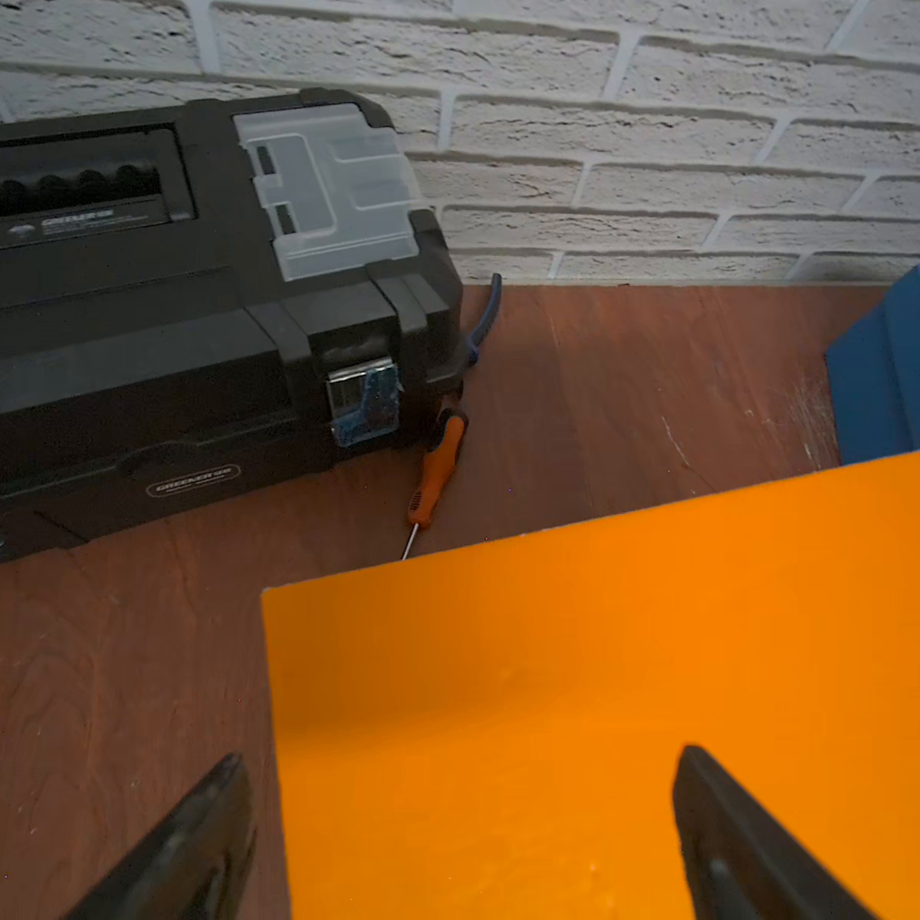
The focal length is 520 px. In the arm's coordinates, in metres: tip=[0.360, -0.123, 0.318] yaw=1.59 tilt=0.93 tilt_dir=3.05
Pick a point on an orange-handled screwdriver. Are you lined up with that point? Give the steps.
Orange-handled screwdriver: pixel (435, 470)
Spot straight below the gripper: (438, 750)
Gap right in the picture ≈ 0.010 m
Gap up in the picture ≈ 0.187 m
Picture right, in the arm's axes = (cos(yaw), sin(yaw)) = (cos(1.59), sin(1.59)) = (-0.019, 1.000)
Picture up, in the arm's axes = (-sin(yaw), cos(yaw)) = (-1.000, -0.019)
Move = gap right × picture right + gap up × picture up = 0.010 × (-0.019, 1.000) + 0.187 × (-1.000, -0.019) = (-0.187, 0.006) m
Goal = tip + move = (0.360, -0.123) + (-0.187, 0.006) = (0.173, -0.117) m
Length of the move = √((-0.187)² + 0.006²) = 0.187 m
Lined up (within 0.02 m)? 0.187 ≥ 0.02, so no
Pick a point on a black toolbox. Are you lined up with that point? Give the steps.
Black toolbox: pixel (78, 335)
Spot straight below the gripper: (438, 750)
Gap right in the picture ≈ -0.180 m
Gap up in the picture ≈ 0.171 m
Picture right, in the arm's axes = (cos(yaw), sin(yaw)) = (cos(1.59), sin(1.59)) = (-0.019, 1.000)
Picture up, in the arm's axes = (-sin(yaw), cos(yaw)) = (-1.000, -0.019)
Move = gap right × picture right + gap up × picture up = -0.180 × (-0.019, 1.000) + 0.171 × (-1.000, -0.019) = (-0.168, -0.183) m
Goal = tip + move = (0.360, -0.123) + (-0.168, -0.183) = (0.192, -0.306) m
Length of the move = √((-0.168)² + (-0.183)²) = 0.248 m
Lined up (within 0.02 m)? 0.248 ≥ 0.02, so no
